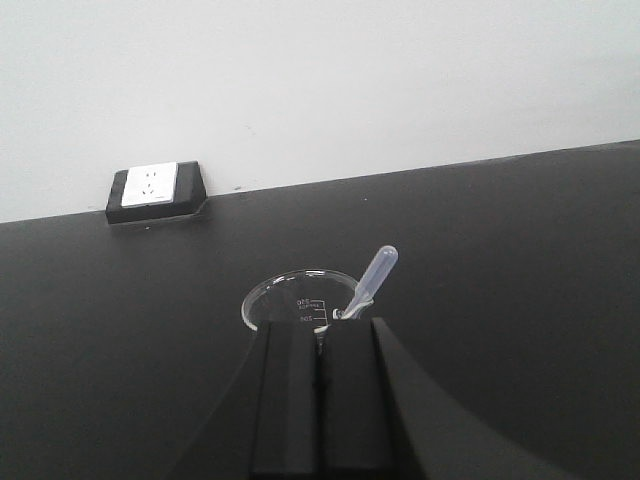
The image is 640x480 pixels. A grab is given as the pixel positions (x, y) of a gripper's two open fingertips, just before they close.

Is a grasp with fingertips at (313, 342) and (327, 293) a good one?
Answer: Yes

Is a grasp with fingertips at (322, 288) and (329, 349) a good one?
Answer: No

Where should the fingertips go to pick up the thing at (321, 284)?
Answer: [[241, 337], [371, 310]]

